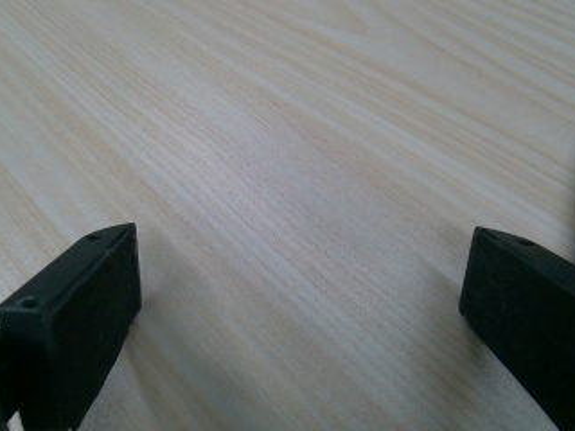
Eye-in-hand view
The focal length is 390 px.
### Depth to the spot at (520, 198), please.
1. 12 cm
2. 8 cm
1

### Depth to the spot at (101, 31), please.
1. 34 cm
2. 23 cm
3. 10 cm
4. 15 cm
4

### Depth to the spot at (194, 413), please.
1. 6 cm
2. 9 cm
2

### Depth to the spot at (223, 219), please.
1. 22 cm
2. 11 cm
2

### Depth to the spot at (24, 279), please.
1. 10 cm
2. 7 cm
1

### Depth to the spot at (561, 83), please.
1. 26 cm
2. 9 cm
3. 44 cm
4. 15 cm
4

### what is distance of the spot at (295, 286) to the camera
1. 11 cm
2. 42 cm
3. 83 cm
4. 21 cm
1

